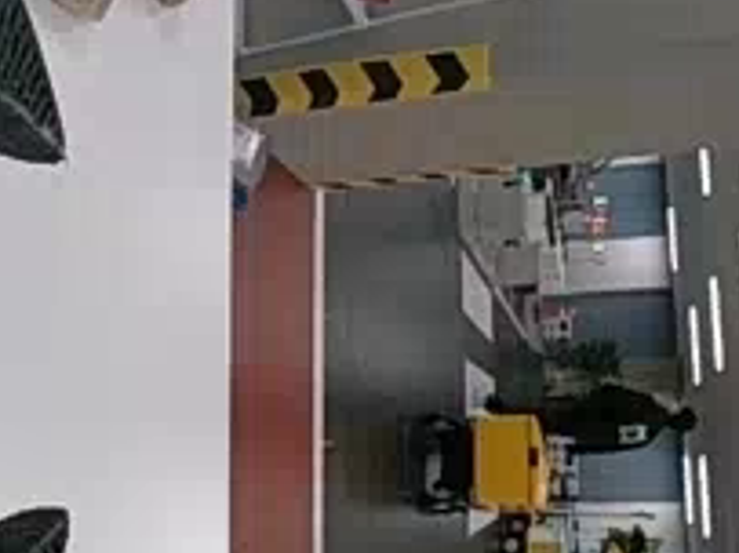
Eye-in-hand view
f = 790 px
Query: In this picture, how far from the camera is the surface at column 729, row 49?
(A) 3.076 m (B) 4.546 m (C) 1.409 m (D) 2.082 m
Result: (D) 2.082 m
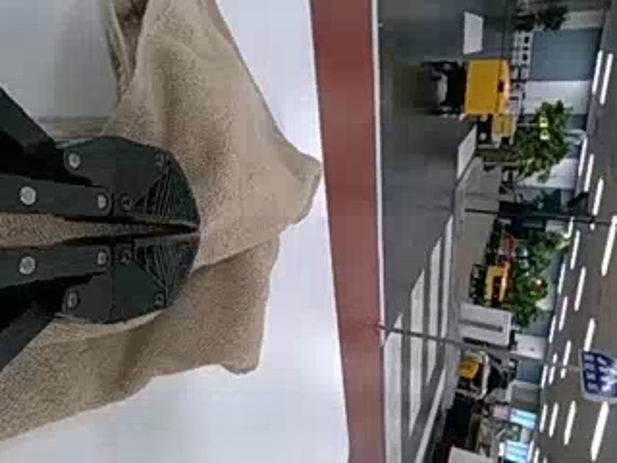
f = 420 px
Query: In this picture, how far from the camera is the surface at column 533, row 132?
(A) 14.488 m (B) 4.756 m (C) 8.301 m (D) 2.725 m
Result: (C) 8.301 m
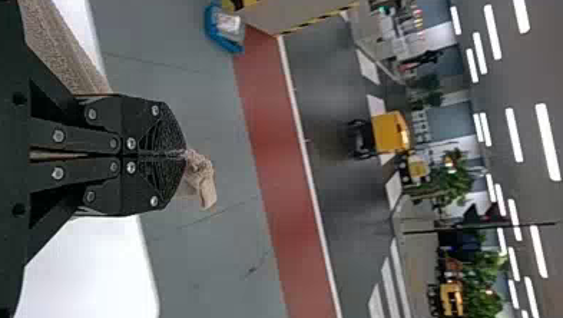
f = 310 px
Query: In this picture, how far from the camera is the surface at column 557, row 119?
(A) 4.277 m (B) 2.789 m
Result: (A) 4.277 m
